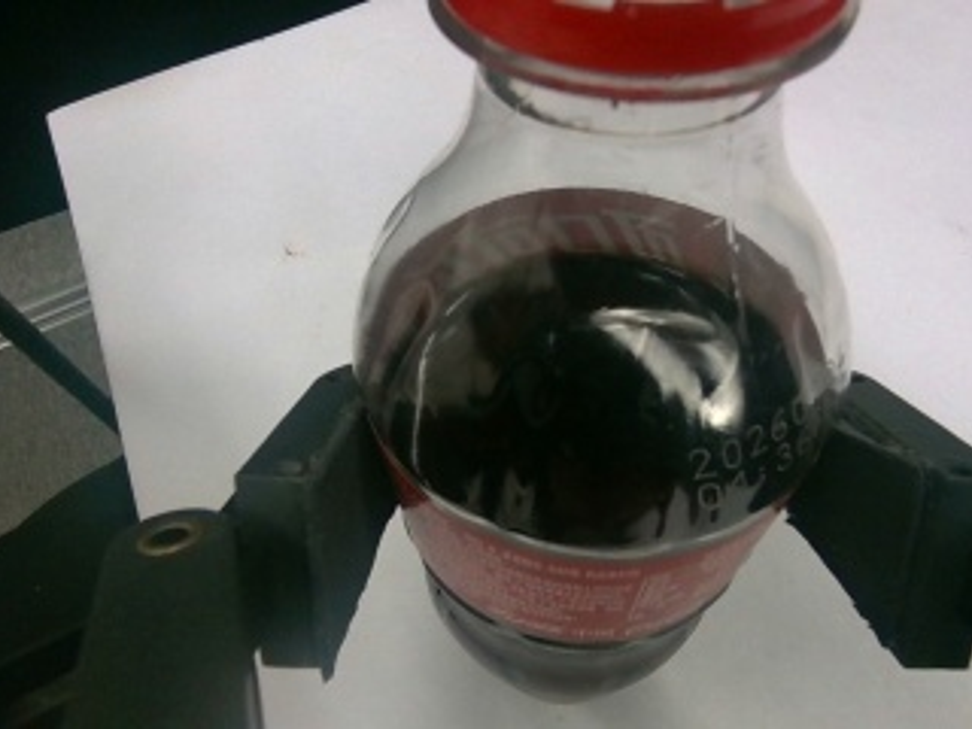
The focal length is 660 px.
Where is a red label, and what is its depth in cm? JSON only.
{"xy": [569, 599], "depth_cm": 8.1}
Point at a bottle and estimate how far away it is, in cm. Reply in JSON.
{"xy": [602, 344], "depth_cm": 6.7}
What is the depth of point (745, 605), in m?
0.180
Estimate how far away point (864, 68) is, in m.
0.322
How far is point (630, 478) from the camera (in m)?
0.070
